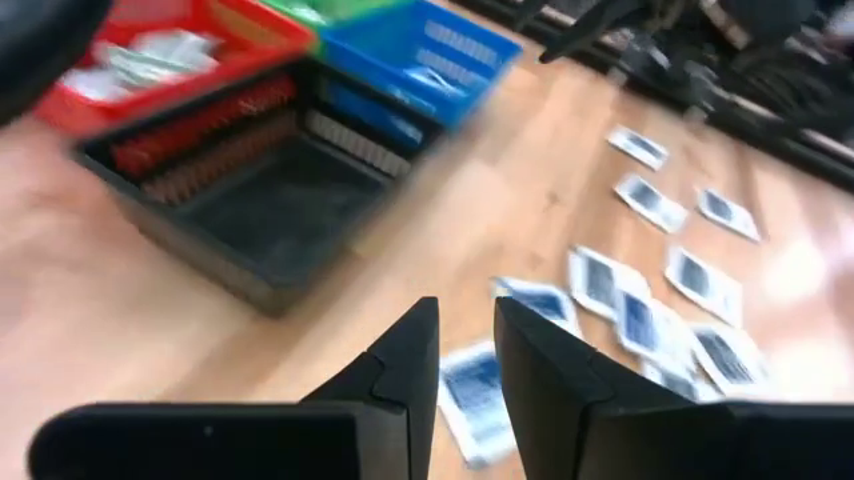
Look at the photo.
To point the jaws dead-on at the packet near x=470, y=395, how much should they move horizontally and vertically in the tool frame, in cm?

0.9 centimeters to the right / 8.1 centimeters down

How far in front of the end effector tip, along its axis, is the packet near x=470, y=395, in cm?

7.0 centimeters

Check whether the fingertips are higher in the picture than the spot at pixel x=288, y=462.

yes

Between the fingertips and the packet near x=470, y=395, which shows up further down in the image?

the packet near x=470, y=395

